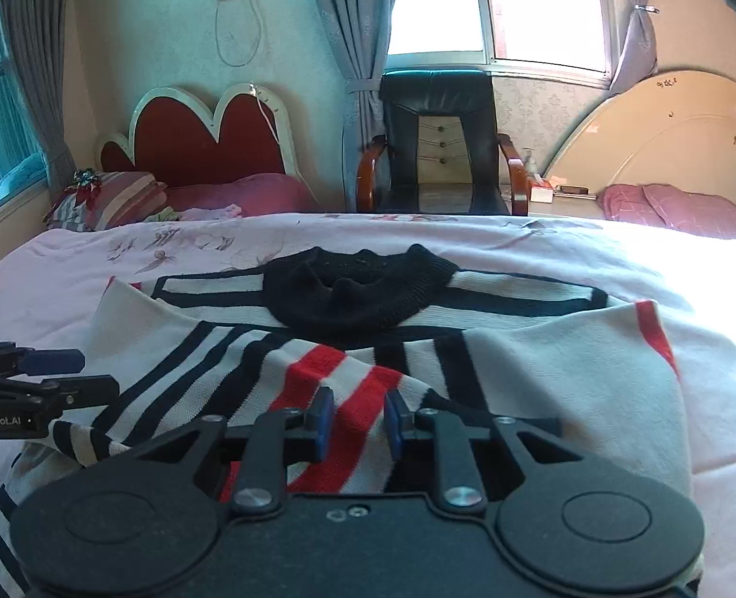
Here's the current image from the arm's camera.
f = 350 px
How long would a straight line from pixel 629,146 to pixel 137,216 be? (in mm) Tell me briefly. The distance is about 2247 millimetres.
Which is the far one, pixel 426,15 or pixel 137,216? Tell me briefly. Pixel 137,216, by depth.
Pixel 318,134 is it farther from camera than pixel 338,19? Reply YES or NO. YES
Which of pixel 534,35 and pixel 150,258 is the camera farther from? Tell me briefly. Pixel 534,35.
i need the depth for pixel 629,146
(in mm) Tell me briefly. The camera is 1116 millimetres from pixel 629,146.
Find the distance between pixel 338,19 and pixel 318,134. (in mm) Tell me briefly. Looks like 560 millimetres.
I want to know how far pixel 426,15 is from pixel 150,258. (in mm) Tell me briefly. I'd say 1450 millimetres.
